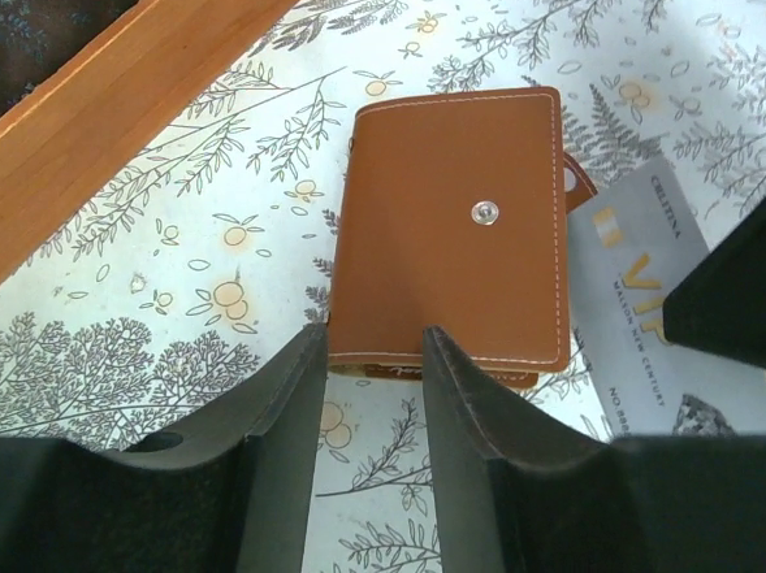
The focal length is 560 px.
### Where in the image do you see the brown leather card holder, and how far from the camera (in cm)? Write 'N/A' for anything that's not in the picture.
(450,235), 17.8 cm

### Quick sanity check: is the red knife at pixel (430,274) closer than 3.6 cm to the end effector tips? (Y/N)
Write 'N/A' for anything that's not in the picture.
N/A

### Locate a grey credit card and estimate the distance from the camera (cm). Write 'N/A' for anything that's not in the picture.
(643,300), 16.2 cm

